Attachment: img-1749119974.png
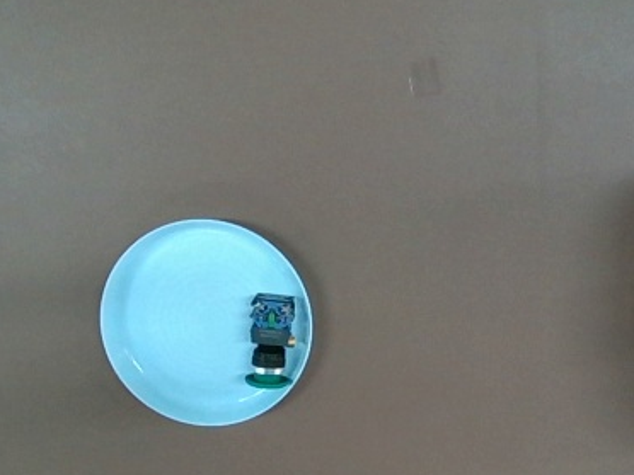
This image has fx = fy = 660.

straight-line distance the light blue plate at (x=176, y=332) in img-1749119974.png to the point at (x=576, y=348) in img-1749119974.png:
13.9 inches
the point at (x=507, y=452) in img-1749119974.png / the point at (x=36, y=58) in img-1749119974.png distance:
20.9 inches
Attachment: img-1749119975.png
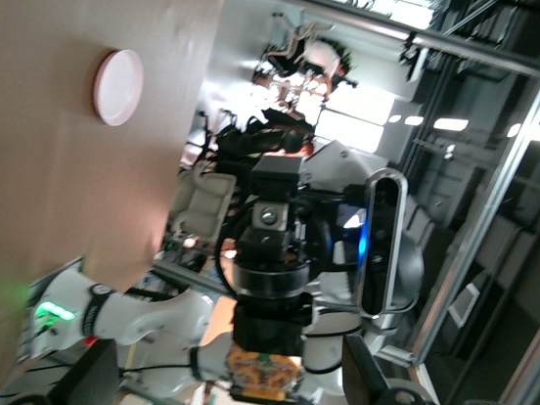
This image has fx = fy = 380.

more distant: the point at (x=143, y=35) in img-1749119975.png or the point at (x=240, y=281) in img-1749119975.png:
the point at (x=143, y=35) in img-1749119975.png
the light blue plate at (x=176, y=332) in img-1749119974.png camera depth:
23.0 inches
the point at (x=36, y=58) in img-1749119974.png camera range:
22.4 inches
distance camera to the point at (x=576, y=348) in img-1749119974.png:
22.2 inches
